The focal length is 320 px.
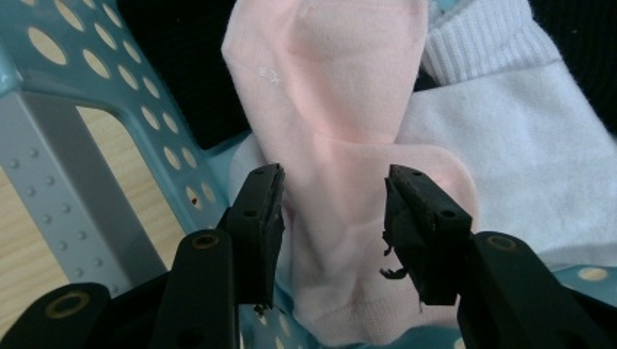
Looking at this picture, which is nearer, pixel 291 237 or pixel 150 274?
pixel 150 274

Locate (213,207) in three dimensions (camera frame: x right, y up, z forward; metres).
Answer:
(-0.035, -0.012, 0.117)

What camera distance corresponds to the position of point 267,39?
0.12m

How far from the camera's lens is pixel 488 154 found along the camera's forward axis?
116 millimetres

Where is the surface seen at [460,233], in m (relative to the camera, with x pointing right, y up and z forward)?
(0.034, -0.013, 0.070)

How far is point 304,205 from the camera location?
0.11 meters

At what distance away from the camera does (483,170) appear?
0.388 feet

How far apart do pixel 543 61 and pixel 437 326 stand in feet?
0.34

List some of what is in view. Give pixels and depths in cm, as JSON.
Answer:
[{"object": "white sock", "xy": [524, 137], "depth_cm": 11.2}, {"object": "pink sock", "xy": [342, 137], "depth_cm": 11.8}]

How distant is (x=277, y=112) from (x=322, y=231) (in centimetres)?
4.5

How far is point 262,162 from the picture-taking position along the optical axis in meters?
0.12

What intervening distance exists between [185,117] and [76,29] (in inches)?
1.88

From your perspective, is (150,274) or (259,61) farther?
(259,61)

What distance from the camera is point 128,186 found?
14.3 centimetres

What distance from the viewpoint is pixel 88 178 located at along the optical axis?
64mm

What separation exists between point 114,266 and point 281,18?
0.10 metres

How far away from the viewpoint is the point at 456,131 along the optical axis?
11.7cm
